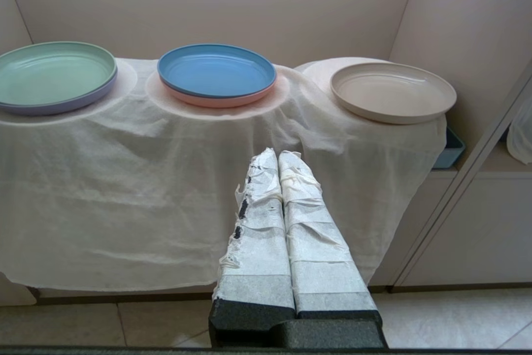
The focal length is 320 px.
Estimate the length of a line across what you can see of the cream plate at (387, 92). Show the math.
Actual span ≈ 19.6 cm
Edges: (329, 85), (456, 102)
Span in pixels = √((456 − 329)² + (102 − 85)²) = 128 px
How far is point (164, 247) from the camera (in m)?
0.50
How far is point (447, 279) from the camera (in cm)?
77.2
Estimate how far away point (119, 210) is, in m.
0.46
